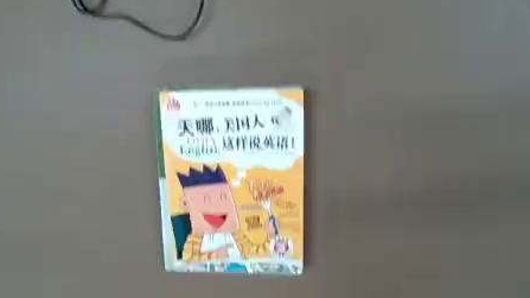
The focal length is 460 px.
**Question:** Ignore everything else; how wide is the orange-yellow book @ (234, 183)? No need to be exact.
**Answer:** Looks like 7 in.

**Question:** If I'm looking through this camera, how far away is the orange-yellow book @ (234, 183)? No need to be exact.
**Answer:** It's roughly 23 in from the lens.

